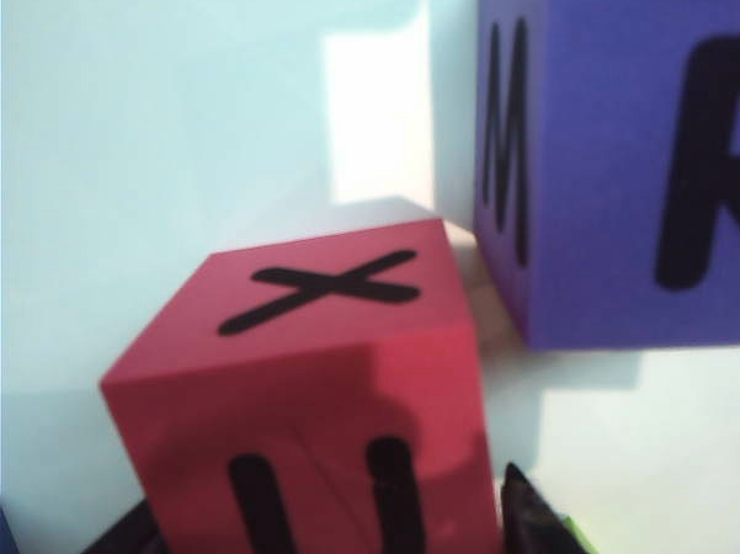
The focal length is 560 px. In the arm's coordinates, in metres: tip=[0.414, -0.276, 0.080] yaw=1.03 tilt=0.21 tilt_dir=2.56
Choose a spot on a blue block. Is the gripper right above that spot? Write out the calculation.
Blue block: at (631, 220)
Going straight down, the gripper lands at: (349, 483)
Offset right in the image ≈ 0.034 m
Offset up in the image ≈ 0.050 m
Image right, in the arm's axes = (cos(yaw), sin(yaw)) = (cos(1.03), sin(1.03)) = (0.515, 0.857)
Image up, in the arm's axes = (-sin(yaw), cos(yaw)) = (-0.857, 0.515)
Move = offset right × image right + offset up × image up = 0.034 × (0.515, 0.857) + 0.050 × (-0.857, 0.515) = (-0.025, 0.055) m
New position = tip + move = (0.414, -0.276) + (-0.025, 0.055) = (0.389, -0.221) m
Length of the move = √((-0.025)² + 0.055²) = 0.060 m
Lined up (within 0.02 m)? 0.060 ≥ 0.02, so no
